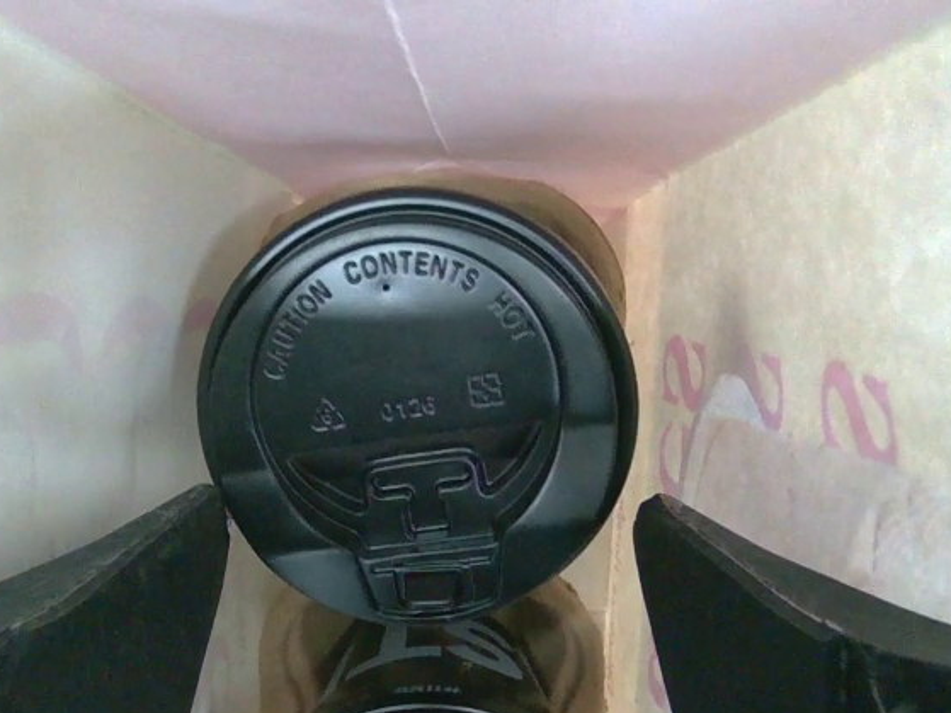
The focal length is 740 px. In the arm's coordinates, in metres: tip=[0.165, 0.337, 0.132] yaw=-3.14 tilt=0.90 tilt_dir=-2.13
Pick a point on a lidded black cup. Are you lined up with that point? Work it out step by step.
Lidded black cup: at (419, 409)
Going straight down, the gripper lands at: (428, 506)
Offset right in the picture ≈ -0.010 m
Offset up in the picture ≈ 0.022 m
Picture right, in the arm's axes = (cos(yaw), sin(yaw)) = (cos(-3.14), sin(-3.14)) = (-1.000, -0.002)
Picture up, in the arm's axes = (-sin(yaw), cos(yaw)) = (0.002, -1.000)
Move = offset right × picture right + offset up × picture up = -0.010 × (-1.000, -0.002) + 0.022 × (0.002, -1.000) = (0.010, -0.022) m
Target = tip + move = (0.165, 0.337) + (0.010, -0.022) = (0.175, 0.315) m
Distance to move = √(0.010² + (-0.022)²) = 0.024 m
Lined up (within 0.02 m)? 0.024 ≥ 0.02, so no
